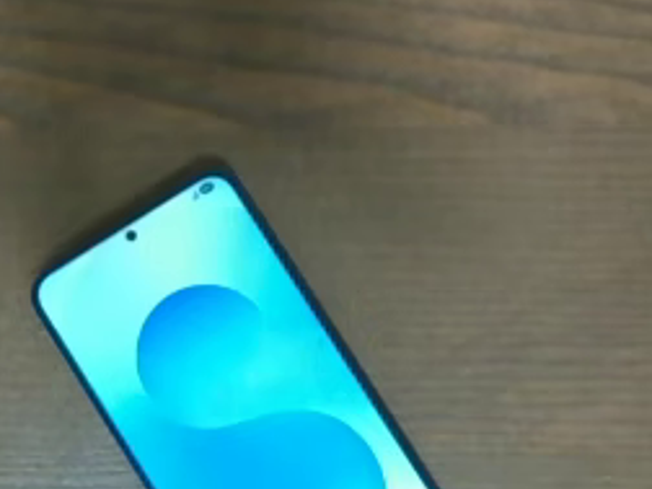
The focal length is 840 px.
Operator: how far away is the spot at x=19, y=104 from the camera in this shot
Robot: Estimated at 26.8 cm.
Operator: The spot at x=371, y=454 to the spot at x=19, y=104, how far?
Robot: It comes to 15.9 cm.
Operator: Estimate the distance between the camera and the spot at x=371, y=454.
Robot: I'd estimate 26.3 cm.
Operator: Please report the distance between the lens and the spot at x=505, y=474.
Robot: About 28.1 cm.
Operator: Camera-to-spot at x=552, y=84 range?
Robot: Estimated at 30.2 cm.
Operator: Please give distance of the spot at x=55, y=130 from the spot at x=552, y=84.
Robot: Just about 17.0 cm.
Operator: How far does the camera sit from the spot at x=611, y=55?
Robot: It's about 30.7 cm away.
